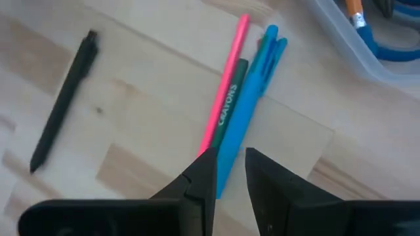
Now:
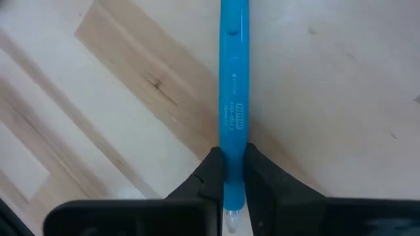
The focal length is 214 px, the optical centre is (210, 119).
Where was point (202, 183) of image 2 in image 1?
on the gripper
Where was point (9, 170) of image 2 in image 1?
out of view
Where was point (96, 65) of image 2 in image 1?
hidden
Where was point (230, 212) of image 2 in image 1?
out of view
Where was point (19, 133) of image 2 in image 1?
out of view
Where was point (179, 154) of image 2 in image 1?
out of view
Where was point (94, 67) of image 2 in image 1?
hidden
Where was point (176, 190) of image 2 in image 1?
on the gripper
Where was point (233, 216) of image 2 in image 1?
out of view
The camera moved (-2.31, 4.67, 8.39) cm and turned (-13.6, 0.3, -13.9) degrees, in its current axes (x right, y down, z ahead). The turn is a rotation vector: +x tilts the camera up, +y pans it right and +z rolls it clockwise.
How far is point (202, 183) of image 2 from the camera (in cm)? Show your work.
In image 1: it moves with the camera, so can't triangulate
Depth by eye ≈ 6.7 cm
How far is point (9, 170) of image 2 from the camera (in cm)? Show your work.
In image 1: out of view, so can't triangulate
Depth by eye ≈ 14.3 cm
